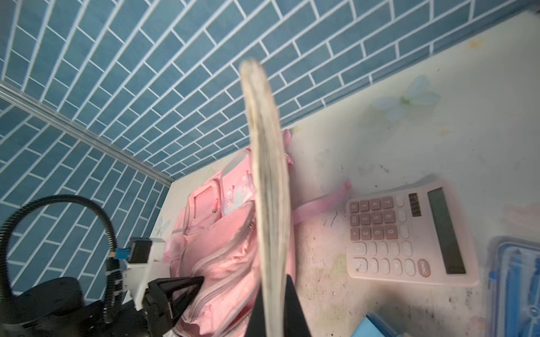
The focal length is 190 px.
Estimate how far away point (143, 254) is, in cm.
27.9
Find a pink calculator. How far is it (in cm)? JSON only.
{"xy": [409, 240], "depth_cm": 25.4}
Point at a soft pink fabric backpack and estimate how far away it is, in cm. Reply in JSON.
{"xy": [212, 249], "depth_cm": 36.9}
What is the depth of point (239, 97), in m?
0.549
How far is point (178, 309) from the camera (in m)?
0.295
